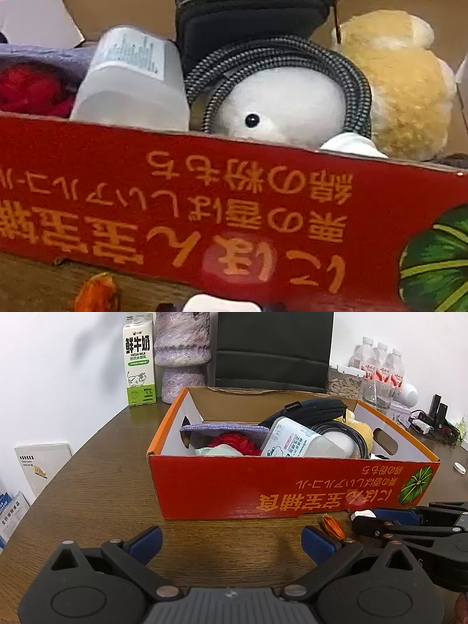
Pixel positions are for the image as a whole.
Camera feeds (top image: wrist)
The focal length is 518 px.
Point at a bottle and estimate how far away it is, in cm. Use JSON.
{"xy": [136, 81], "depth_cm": 18.4}
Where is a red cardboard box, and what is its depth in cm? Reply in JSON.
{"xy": [220, 221], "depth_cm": 15.9}
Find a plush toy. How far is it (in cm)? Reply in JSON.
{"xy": [400, 89], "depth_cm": 21.9}
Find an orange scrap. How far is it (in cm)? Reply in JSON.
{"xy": [97, 304], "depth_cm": 17.1}
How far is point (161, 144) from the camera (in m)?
0.146
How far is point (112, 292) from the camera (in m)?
0.179
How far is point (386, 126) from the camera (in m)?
0.224
